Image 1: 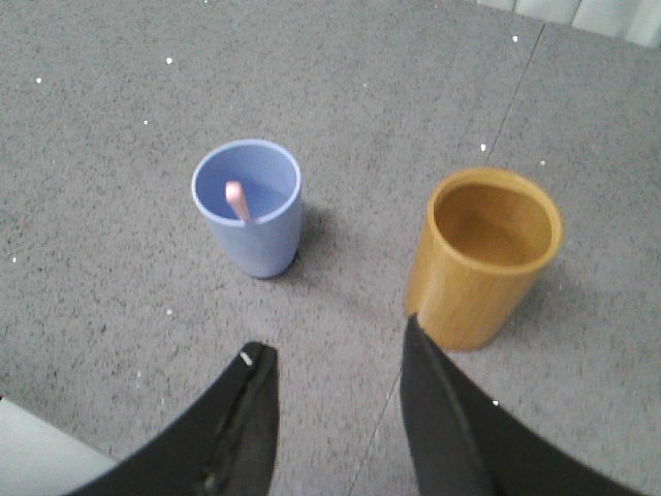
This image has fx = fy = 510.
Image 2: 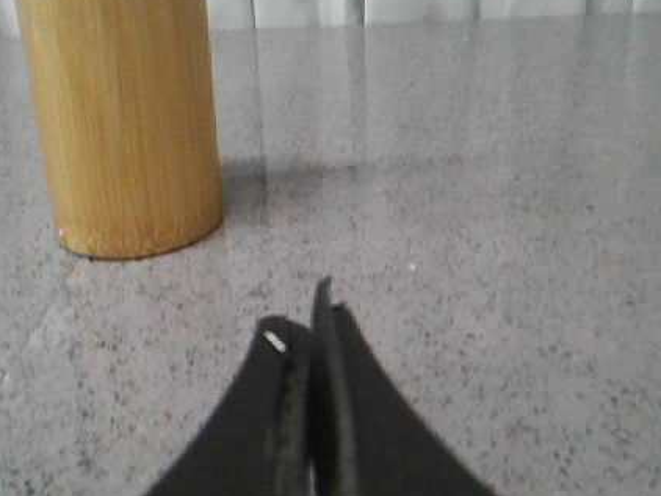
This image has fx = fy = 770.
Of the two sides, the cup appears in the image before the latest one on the right.
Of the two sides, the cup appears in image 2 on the left.
